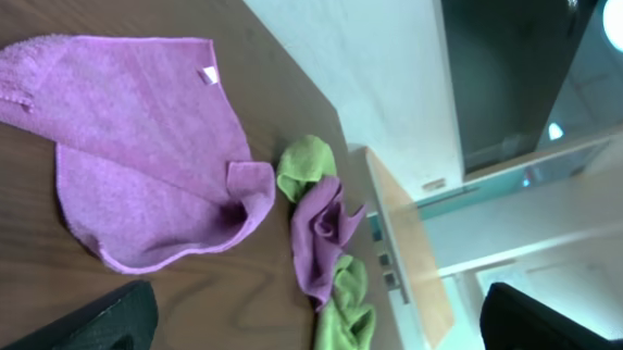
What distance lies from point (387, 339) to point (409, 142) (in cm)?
82.6

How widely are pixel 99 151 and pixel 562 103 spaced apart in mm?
1698

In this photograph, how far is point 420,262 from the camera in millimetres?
1593

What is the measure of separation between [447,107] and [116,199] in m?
1.214

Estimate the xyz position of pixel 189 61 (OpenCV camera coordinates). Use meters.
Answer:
(-0.142, -0.132, 0.412)

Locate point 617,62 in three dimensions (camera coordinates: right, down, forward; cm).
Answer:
(112.8, -41.6, 127.3)

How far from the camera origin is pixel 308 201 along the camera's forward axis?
54.8cm

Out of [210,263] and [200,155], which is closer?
[210,263]

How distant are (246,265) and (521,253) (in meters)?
2.094

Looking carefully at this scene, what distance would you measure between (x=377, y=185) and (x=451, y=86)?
1.411 feet

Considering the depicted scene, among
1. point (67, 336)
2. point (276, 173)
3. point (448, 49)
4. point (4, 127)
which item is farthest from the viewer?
point (448, 49)

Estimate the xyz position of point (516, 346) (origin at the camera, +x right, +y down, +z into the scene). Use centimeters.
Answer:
(4.7, 3.9, 7.9)

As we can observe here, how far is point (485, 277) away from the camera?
2060mm

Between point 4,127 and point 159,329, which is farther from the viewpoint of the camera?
point 159,329

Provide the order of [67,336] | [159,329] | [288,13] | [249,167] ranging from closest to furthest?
[67,336] → [159,329] → [249,167] → [288,13]

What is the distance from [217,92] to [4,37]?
0.240 meters

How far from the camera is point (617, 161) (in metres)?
1.894

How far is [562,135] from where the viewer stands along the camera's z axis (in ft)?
5.491

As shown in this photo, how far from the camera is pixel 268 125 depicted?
57.4 cm

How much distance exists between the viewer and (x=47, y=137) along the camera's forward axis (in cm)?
23.2

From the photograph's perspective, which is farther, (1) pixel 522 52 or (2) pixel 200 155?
(1) pixel 522 52

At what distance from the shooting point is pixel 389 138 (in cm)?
136.4

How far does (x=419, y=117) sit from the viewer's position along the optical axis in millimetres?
1282
